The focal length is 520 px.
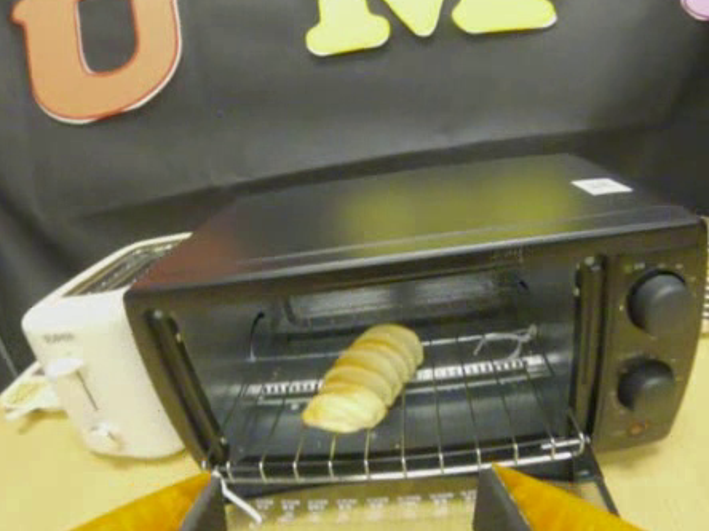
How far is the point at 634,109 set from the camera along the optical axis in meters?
0.591

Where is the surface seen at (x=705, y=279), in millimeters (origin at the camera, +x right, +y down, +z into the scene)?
(182, 7, 221)

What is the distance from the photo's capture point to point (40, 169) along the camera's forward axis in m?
0.674

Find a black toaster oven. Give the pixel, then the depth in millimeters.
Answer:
[436, 224], 278 millimeters

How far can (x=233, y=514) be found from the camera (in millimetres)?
300

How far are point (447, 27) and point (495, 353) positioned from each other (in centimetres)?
48.8

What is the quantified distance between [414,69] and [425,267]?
0.476m

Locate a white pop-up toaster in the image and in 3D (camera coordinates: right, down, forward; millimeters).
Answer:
(104, 367), at (-183, 85, 337)

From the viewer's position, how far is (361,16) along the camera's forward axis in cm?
60.2

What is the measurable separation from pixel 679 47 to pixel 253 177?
2.112 feet

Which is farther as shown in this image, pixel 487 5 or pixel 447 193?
pixel 487 5

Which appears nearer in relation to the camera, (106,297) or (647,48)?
(106,297)

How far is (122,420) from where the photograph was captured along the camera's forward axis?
35.2 centimetres

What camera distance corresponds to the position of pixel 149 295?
0.881 feet

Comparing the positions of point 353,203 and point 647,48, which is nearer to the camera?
point 353,203

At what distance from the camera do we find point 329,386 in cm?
29.4

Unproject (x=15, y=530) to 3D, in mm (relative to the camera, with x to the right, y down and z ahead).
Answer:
(-269, 238, 282)

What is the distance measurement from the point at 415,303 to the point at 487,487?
0.337 meters

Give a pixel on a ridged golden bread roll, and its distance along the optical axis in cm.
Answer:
(364,377), 29.6 cm

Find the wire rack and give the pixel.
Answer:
(452, 431)

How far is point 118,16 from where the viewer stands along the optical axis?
607 millimetres
